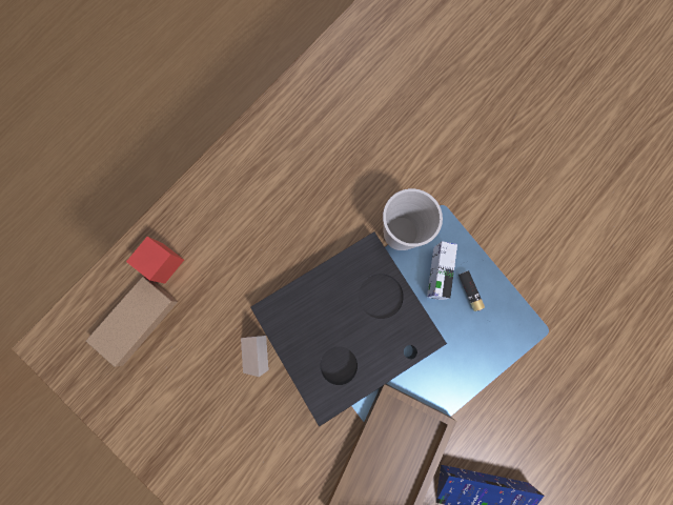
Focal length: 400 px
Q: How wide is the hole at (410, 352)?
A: Approx. 1.6 centimeters
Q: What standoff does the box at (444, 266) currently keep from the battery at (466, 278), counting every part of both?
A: Approx. 1.5 centimeters
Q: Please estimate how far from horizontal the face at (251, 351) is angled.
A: Approx. 63 degrees
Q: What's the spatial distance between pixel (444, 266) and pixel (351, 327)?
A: Approx. 13.2 centimeters
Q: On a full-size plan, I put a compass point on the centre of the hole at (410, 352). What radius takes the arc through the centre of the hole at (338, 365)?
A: Approx. 8.6 centimeters
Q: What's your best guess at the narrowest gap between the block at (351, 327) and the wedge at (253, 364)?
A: Approx. 0.5 centimeters
